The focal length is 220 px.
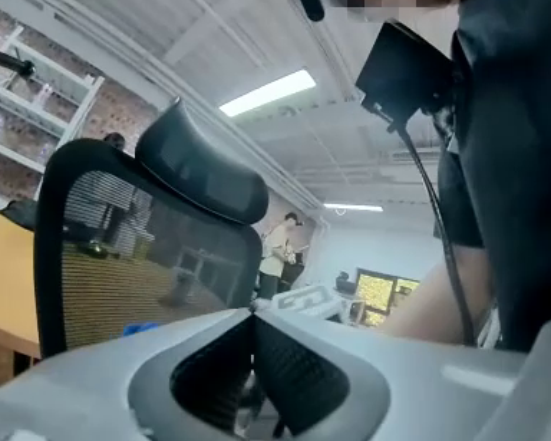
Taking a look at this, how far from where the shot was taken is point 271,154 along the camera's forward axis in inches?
152.82

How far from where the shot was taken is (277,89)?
1.764 meters

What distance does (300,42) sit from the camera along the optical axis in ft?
5.780

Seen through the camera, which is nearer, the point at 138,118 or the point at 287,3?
the point at 287,3

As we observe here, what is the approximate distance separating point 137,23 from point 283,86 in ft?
6.698

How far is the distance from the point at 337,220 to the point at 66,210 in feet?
16.930

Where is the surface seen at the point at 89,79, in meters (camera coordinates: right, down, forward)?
(-1.698, -1.295, 1.322)

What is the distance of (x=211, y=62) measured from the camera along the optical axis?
2.174 meters

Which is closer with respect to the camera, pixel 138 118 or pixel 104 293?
pixel 104 293

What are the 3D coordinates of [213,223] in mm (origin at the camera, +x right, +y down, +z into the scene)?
(-133, 8, 452)

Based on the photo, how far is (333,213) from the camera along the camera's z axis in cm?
500.7

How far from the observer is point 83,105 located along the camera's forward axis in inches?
52.47

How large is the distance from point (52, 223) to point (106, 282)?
0.114m

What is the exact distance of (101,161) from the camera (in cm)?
22.2

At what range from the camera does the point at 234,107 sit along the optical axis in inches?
84.62

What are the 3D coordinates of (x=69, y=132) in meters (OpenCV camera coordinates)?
(-1.768, -0.735, 1.286)

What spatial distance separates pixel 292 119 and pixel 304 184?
1.785 metres

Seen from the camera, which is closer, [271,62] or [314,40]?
[314,40]

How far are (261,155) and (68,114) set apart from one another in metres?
2.808

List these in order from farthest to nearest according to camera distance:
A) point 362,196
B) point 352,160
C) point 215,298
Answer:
point 362,196
point 352,160
point 215,298

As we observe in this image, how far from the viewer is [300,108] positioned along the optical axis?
2739mm

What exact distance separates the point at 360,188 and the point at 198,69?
3.375 m

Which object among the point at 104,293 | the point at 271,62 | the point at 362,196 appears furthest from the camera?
the point at 362,196
